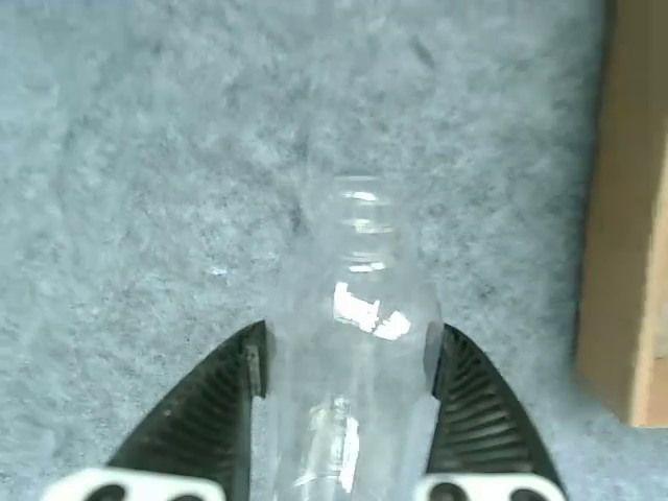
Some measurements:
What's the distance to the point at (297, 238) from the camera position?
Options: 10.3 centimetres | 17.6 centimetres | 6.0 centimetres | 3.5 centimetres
17.6 centimetres
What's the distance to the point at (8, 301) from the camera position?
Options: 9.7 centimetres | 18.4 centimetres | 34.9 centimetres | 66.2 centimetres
18.4 centimetres
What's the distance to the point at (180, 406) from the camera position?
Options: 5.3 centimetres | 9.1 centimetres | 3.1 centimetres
9.1 centimetres
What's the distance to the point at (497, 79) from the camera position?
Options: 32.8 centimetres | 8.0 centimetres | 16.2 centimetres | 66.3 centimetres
16.2 centimetres
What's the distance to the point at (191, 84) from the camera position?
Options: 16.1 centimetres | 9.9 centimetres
16.1 centimetres
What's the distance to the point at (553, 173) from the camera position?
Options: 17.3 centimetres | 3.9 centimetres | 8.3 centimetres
17.3 centimetres
